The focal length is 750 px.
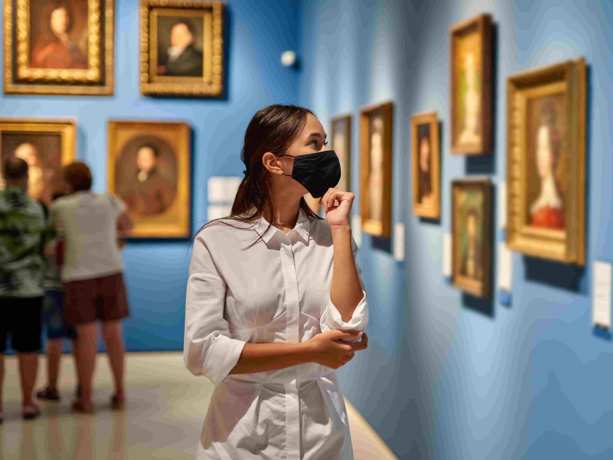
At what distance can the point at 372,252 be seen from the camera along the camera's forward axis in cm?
593

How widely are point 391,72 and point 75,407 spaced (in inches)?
152

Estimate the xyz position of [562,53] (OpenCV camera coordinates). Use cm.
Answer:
(98, -68, 286)

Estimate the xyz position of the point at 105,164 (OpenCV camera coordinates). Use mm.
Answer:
(-2320, -761, 8679)

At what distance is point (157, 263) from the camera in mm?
8758

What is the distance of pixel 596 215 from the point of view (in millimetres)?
2606

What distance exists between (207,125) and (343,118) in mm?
2719

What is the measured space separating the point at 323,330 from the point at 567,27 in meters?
1.64

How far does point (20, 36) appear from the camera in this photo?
844 cm

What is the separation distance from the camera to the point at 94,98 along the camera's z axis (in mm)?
8689

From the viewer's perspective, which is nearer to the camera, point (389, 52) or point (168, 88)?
point (389, 52)

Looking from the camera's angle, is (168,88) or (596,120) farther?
(168,88)

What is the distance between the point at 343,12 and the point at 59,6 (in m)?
3.68

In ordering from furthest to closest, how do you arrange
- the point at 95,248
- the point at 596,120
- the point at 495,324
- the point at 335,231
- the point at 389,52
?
1. the point at 95,248
2. the point at 389,52
3. the point at 495,324
4. the point at 596,120
5. the point at 335,231

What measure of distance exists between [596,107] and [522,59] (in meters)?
0.69

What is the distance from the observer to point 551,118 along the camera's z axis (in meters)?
2.90

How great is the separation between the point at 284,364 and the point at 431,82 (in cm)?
290

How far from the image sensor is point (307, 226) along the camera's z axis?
2.09 m

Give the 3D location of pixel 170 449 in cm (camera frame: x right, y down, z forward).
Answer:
(-99, 160, 546)

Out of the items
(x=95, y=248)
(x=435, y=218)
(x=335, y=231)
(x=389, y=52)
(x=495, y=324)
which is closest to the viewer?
(x=335, y=231)

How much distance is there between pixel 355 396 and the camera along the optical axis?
6405 millimetres

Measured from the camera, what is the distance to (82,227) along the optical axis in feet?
20.6

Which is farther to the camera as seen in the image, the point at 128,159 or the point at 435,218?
the point at 128,159
